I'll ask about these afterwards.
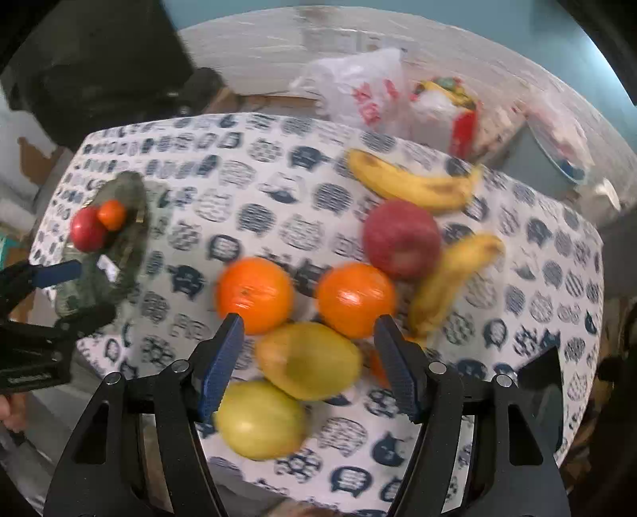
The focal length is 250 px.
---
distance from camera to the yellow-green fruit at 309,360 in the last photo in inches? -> 6.5in
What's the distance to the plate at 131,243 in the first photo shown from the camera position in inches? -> 8.1in
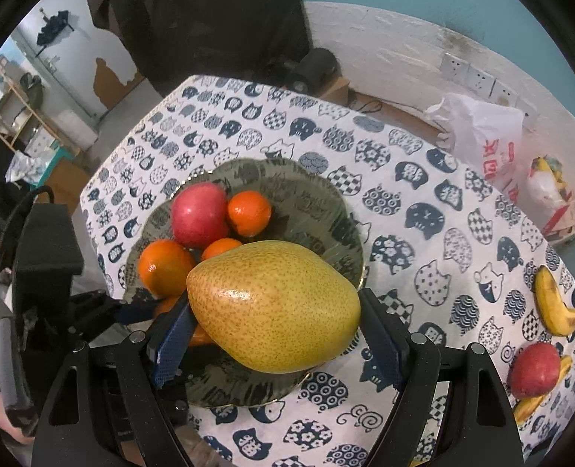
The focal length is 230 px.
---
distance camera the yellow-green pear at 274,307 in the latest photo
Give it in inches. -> 3.3in
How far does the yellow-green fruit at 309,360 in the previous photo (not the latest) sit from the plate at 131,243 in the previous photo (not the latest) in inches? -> 8.1in
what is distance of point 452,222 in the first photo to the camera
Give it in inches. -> 9.1in
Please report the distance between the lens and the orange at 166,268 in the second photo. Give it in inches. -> 7.6in
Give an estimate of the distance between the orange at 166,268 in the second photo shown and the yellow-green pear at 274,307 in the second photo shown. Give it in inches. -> 6.1in
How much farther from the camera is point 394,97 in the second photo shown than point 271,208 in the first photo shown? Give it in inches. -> 15.8in
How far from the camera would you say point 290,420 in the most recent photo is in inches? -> 5.8in
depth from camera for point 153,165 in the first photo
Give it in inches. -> 12.7in
